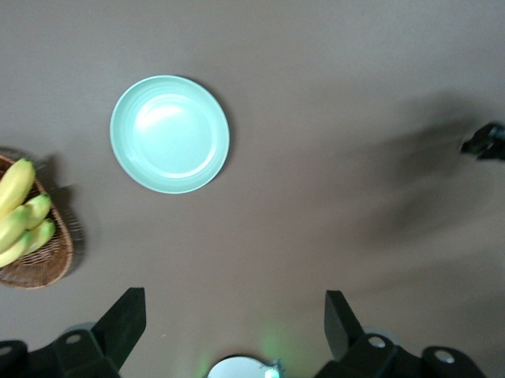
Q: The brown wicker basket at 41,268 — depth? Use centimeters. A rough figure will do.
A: 60 centimeters.
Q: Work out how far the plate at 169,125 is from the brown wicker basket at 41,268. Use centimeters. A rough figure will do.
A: 39 centimeters.
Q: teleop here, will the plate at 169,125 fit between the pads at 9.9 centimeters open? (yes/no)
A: No.
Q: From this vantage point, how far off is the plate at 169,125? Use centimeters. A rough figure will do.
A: 53 centimeters.
